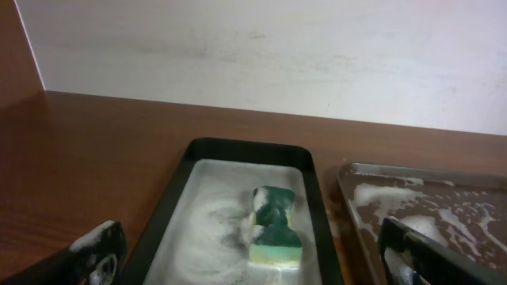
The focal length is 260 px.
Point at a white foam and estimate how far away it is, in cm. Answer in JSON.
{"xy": [90, 238], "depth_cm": 7.7}
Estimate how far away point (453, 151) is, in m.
0.53
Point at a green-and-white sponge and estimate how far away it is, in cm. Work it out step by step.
Pixel: (275, 250)
Edges: (251, 243), (302, 249)
Size in the image = √((302 - 251)² + (249 - 243)²) = 51 px
Physical size ≈ 5.2 cm
Depth = focal length · physical size / size in the image = 260 · 5.2 / 51 = 26.5 cm
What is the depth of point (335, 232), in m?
0.32
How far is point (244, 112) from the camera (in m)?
0.62
